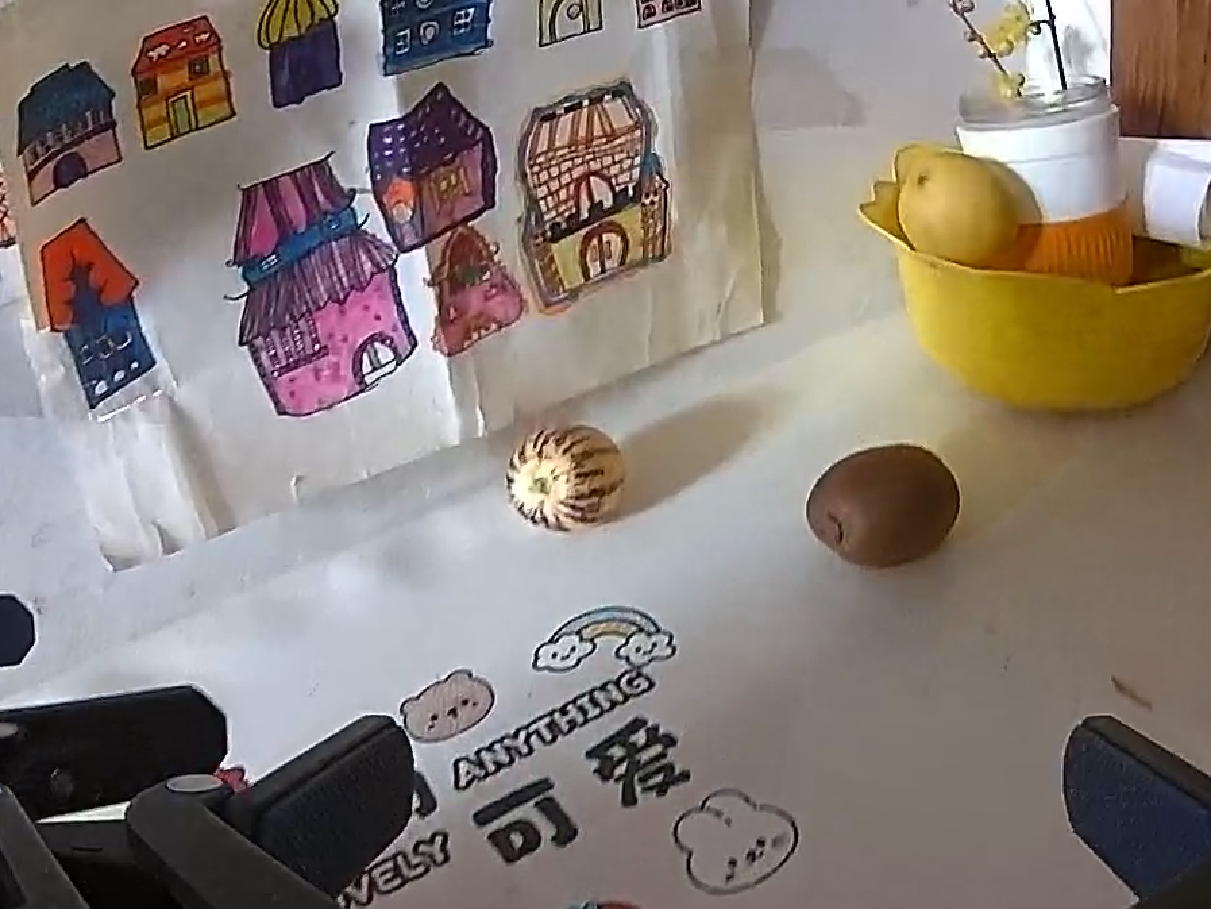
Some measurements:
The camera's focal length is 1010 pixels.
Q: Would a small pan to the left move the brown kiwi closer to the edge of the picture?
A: yes
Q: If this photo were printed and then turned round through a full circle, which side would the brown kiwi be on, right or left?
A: right
